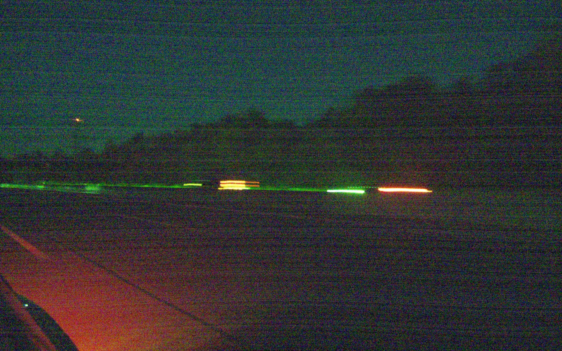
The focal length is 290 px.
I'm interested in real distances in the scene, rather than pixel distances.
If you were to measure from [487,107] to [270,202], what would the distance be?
2465cm

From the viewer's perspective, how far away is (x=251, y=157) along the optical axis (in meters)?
49.9

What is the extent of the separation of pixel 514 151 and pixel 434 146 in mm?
7650

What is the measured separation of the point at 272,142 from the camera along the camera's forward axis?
42894 mm

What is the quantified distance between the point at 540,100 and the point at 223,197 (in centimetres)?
2841

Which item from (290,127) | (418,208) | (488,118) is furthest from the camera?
(290,127)

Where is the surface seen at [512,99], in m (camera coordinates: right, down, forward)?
(20.55, -6.35, 25.47)

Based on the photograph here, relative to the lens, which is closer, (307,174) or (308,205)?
(308,205)

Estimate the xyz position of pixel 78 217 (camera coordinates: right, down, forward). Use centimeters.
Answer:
(-824, 173, 1213)

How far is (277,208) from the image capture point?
541 inches

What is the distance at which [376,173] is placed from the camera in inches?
1327

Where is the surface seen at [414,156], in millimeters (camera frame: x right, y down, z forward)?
(13772, -1743, 29168)

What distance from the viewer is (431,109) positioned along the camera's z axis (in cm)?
2954

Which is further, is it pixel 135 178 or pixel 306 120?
pixel 135 178

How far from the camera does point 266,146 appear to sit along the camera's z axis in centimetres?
4321

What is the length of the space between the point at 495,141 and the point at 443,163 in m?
5.30

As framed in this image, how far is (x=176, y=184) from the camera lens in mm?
61363

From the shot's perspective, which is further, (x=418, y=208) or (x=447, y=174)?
(x=447, y=174)

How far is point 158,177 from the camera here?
66753 mm

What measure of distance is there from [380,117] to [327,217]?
28.7 meters

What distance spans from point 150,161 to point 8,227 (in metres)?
65.8

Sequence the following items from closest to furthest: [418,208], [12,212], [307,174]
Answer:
[418,208]
[12,212]
[307,174]

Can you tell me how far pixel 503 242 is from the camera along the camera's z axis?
6.27 metres
